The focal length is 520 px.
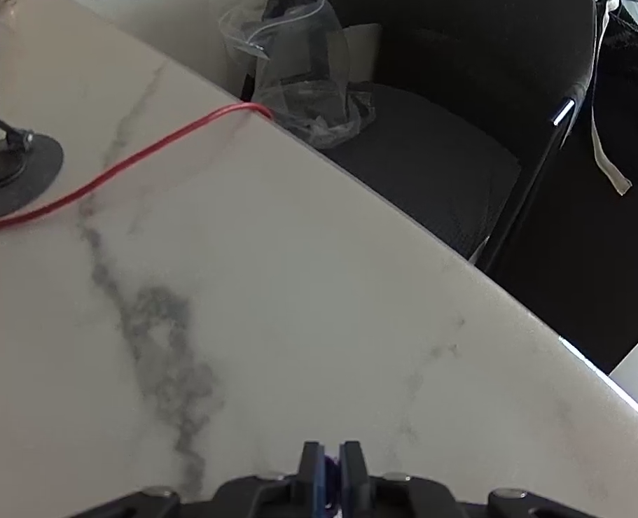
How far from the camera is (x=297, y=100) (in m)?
0.849

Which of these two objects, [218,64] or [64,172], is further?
[218,64]

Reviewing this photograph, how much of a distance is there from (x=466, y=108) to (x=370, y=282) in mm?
797

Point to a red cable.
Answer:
[111, 174]

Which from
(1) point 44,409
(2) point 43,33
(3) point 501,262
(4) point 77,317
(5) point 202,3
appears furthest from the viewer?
(3) point 501,262

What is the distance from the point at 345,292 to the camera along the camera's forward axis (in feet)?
0.776

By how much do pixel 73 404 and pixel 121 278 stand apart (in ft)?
0.218

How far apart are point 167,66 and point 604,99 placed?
764mm

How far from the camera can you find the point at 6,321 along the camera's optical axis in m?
0.209

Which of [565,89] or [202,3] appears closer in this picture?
[565,89]

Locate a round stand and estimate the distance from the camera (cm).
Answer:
(1, 166), 27.3 cm

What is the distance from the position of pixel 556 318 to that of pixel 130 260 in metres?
0.961

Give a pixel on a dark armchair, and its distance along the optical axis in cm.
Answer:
(461,69), 90.0 cm

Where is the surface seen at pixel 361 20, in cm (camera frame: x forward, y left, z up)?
(90.7, -7.6, 45.0)

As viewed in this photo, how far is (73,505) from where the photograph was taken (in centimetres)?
15.8

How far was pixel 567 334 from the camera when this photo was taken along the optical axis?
100.3 centimetres

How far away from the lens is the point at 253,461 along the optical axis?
178mm

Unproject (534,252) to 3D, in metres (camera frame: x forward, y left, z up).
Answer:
(0.934, -0.408, 0.020)

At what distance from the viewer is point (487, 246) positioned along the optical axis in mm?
691

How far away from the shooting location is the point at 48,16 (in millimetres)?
455
